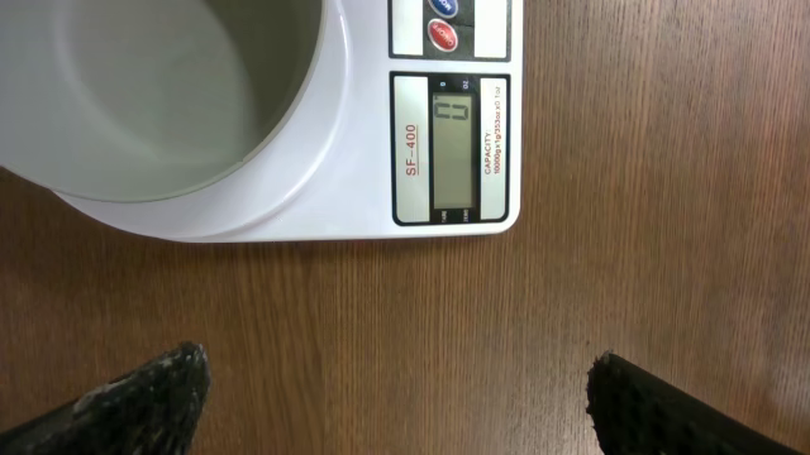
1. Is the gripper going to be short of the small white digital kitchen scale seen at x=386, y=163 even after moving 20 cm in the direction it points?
Nope.
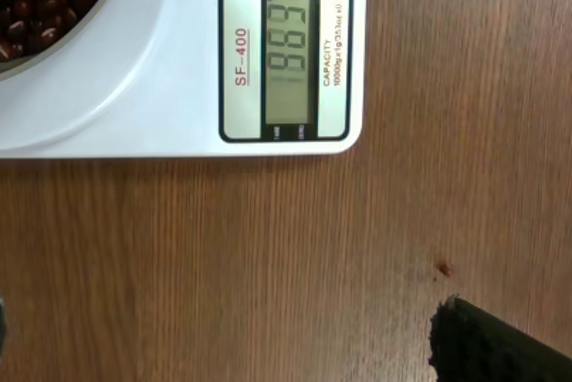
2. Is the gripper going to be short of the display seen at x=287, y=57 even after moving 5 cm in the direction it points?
Yep.
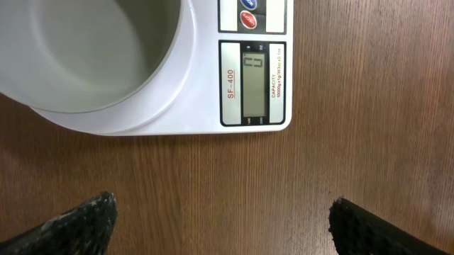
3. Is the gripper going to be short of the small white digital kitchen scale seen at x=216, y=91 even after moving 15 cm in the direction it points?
Nope.
